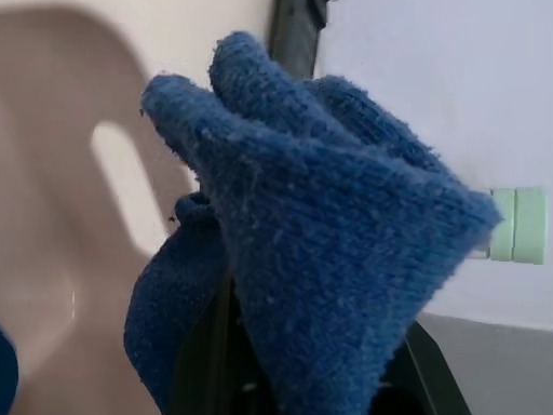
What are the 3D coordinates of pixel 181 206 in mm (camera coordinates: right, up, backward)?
(-27, 0, -118)

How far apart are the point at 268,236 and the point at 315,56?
1.366ft

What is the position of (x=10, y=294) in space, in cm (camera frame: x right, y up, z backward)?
(-12.9, -4.2, -19.6)

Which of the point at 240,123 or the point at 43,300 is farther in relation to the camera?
the point at 43,300

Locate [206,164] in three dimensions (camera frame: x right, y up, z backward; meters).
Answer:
(-0.010, 0.006, -0.062)

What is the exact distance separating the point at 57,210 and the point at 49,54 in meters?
0.088

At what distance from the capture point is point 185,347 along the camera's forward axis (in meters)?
0.063

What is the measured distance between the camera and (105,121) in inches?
7.26

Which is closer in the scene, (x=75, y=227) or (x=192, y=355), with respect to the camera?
(x=192, y=355)

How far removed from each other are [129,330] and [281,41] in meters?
0.364

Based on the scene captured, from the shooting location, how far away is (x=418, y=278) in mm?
55

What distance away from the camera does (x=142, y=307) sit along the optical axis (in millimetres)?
99

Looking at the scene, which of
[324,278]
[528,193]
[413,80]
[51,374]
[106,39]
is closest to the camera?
[324,278]

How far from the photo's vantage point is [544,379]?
48.1 centimetres

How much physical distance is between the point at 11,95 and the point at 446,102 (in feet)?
1.530

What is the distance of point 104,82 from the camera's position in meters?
0.161

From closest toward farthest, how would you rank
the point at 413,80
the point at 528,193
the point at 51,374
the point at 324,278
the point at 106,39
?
the point at 324,278, the point at 106,39, the point at 51,374, the point at 528,193, the point at 413,80

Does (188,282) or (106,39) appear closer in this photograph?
(188,282)

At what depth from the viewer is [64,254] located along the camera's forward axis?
8.61 inches

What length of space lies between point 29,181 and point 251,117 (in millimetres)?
177

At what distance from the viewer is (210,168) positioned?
0.202ft

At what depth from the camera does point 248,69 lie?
72mm

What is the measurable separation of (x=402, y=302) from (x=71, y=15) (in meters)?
0.134
